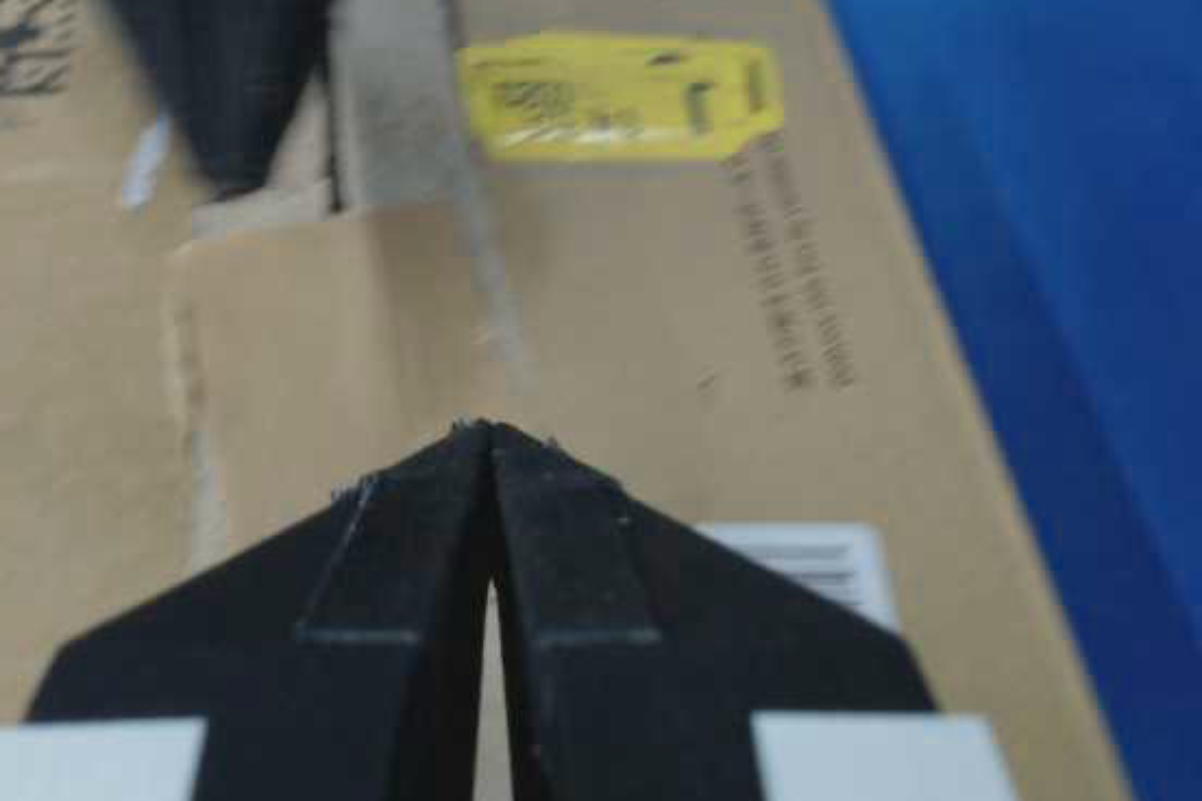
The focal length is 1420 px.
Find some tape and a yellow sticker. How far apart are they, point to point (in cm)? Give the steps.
Tape: pixel (321, 355), depth ~ 23.0 cm
Yellow sticker: pixel (615, 92), depth ~ 27.2 cm
Offset across the image ~ 7.3 cm
Depth offset = 27.2 - 23.0 = 4.2 cm
Distance = sqrt(offset across the image**2 + depth offset**2) = sqrt(7.3**2 + 4.2**2) = 8.4 cm
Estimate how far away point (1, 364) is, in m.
0.229
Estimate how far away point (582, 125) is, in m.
0.266
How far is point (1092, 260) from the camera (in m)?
0.406
